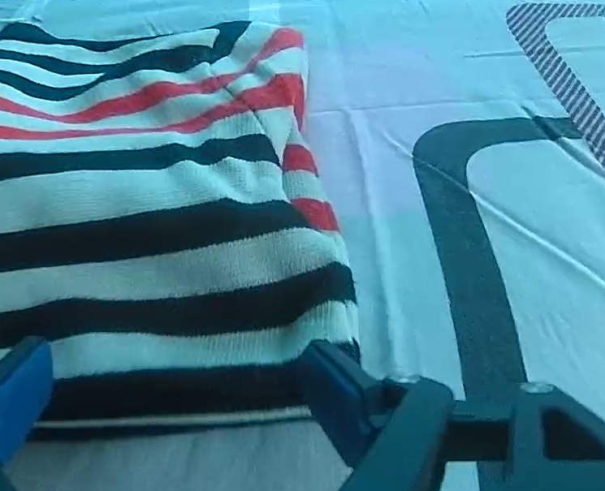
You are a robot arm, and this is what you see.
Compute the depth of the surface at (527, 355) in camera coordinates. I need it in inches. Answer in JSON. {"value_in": 8.9}
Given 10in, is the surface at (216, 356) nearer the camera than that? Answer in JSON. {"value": true}
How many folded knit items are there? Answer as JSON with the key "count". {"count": 1}
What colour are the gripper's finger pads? Blue
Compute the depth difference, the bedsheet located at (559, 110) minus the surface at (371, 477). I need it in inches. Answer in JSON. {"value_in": 10.3}
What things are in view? A folded striped knit garment, a patterned sheet, gripper fingers
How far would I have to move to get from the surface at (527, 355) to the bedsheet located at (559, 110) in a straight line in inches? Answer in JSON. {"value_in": 6.9}
